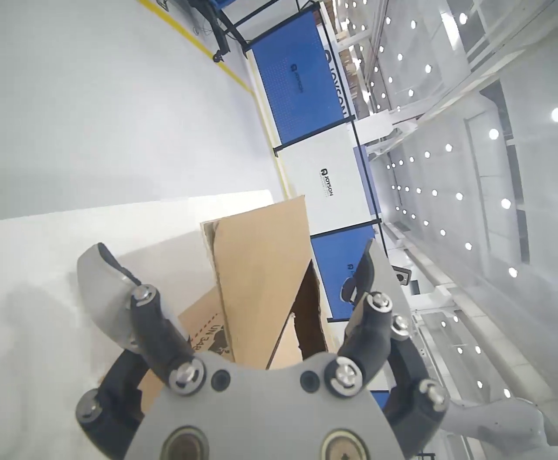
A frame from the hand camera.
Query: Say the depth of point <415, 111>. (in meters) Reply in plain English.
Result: The range from the camera to point <415, 111> is 4.6 m.
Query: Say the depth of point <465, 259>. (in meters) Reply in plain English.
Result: The range from the camera to point <465, 259> is 5.4 m.
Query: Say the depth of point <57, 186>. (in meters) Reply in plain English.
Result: The range from the camera to point <57, 186> is 0.7 m.
